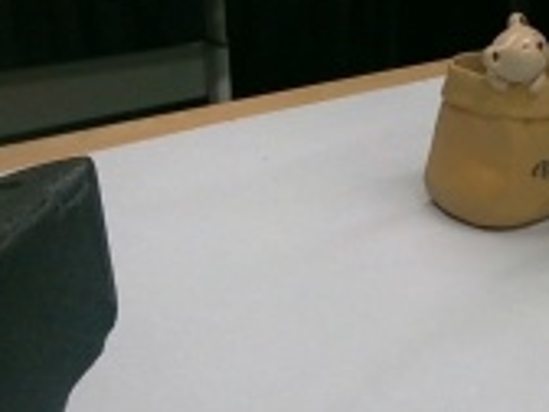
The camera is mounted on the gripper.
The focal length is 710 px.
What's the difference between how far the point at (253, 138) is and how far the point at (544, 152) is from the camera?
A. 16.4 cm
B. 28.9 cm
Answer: A
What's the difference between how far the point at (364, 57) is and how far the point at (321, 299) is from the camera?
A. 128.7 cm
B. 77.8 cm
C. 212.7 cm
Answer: C
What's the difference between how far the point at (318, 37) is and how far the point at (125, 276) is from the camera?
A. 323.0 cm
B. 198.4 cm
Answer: B
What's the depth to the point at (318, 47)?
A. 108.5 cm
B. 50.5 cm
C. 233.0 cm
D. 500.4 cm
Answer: C
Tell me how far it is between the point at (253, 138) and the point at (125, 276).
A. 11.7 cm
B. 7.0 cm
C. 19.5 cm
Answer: C
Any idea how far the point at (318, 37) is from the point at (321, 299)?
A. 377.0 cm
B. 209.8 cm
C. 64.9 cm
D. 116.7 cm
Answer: B
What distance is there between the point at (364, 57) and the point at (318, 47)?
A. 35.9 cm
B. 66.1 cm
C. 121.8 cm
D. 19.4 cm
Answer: D
